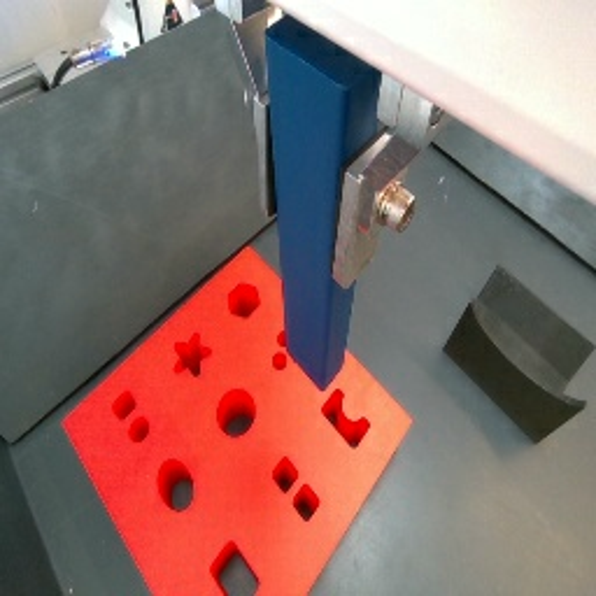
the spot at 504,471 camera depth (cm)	37.0
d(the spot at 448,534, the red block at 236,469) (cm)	20.7
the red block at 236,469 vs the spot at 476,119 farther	red block at 236,469
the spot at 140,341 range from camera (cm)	42.4
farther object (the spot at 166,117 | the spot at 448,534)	spot at 166,117
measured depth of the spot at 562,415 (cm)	34.3
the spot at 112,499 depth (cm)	30.1
